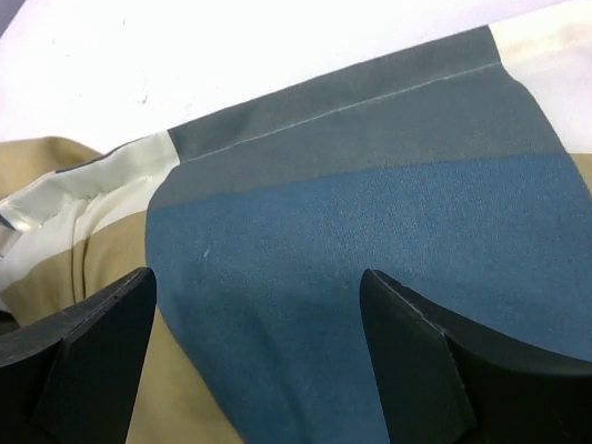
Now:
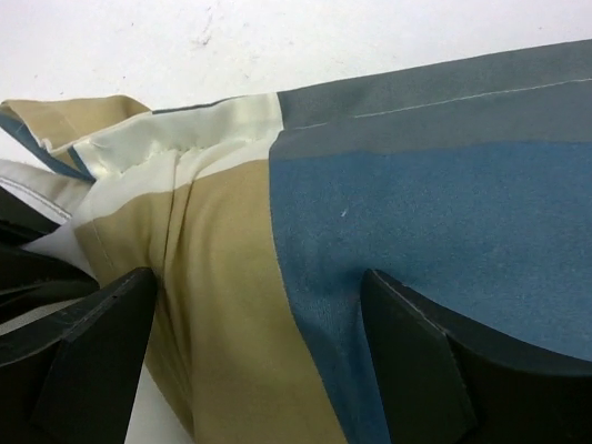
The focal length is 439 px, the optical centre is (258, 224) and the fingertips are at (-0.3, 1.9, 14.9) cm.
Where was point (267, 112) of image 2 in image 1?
[161, 150]
